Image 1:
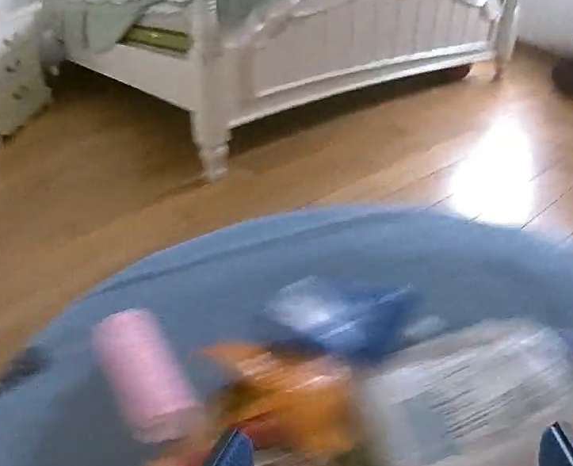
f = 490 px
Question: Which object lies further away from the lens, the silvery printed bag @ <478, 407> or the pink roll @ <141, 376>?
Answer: The pink roll is farther.

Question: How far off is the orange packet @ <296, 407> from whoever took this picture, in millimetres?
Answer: Close to 201 mm.

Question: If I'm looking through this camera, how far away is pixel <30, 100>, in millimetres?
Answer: Approximately 2331 mm.

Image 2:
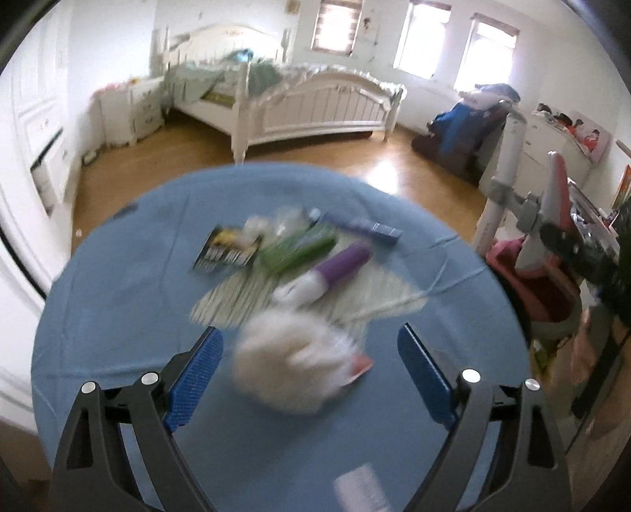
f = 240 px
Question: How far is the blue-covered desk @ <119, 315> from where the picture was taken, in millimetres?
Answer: 163 mm, roughly.

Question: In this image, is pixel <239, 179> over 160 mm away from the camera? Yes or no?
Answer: yes

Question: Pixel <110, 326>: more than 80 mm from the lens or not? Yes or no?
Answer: yes

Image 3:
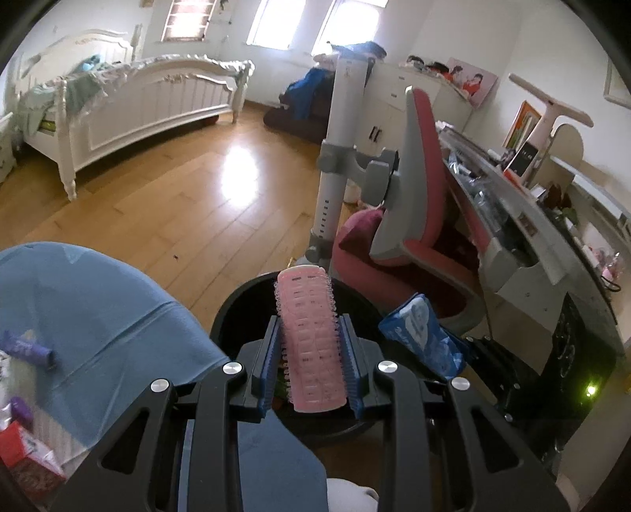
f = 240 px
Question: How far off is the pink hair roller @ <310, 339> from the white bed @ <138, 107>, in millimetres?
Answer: About 1772 mm.

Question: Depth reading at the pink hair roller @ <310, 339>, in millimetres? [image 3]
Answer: I'd say 114 mm.

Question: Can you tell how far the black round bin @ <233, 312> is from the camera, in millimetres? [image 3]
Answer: 337 mm.

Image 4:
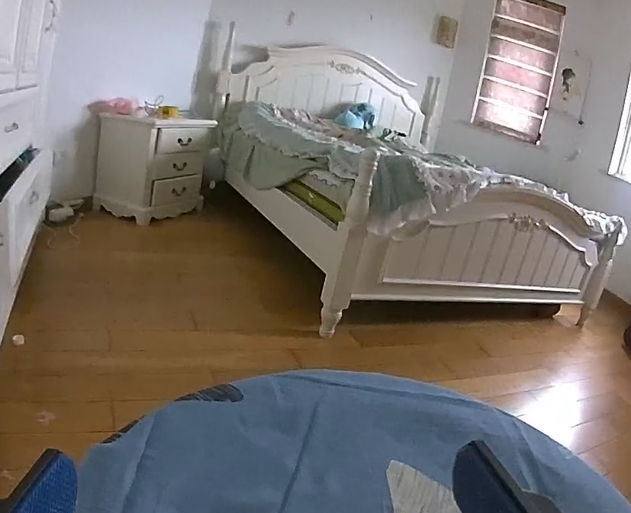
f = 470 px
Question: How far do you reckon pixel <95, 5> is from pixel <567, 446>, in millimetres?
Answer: 3123 mm or so.

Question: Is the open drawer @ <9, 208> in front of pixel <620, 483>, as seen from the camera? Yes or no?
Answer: yes

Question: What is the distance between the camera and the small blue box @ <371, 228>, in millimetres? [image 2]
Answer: That's 291 mm.

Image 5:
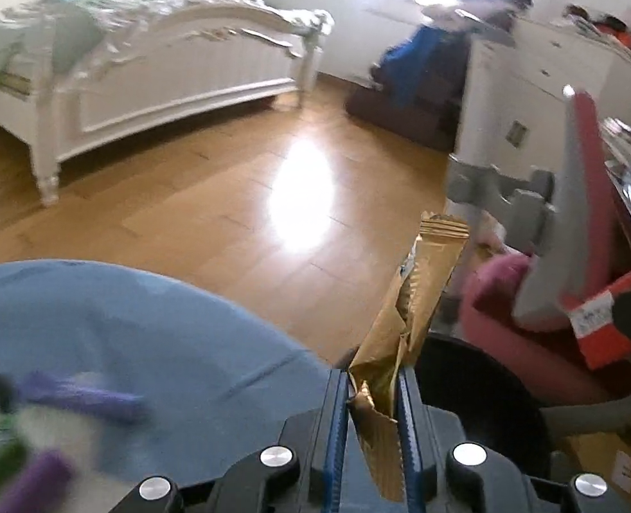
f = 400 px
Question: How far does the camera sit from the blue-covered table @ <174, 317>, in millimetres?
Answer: 292 mm or so.

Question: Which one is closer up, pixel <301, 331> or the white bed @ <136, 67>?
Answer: Pixel <301, 331>.

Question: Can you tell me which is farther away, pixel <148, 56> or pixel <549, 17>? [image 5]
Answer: The farther one is pixel <549, 17>.

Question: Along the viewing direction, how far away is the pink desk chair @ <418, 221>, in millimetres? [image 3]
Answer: The depth is 410 mm.

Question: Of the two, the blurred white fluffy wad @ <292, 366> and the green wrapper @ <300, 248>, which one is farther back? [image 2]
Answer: That would be the green wrapper.

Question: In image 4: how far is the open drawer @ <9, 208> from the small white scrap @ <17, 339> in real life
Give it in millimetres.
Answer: Approximately 597 mm.

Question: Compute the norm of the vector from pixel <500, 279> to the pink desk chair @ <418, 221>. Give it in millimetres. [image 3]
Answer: Best guess: 194 mm.

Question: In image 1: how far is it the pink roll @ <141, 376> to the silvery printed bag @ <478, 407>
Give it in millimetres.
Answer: 160 mm

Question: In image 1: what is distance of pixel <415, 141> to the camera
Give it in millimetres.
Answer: Its depth is about 1818 mm.

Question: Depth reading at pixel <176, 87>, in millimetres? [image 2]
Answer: It's 1805 mm away.

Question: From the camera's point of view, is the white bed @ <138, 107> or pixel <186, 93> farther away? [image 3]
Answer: Pixel <186, 93> is further.

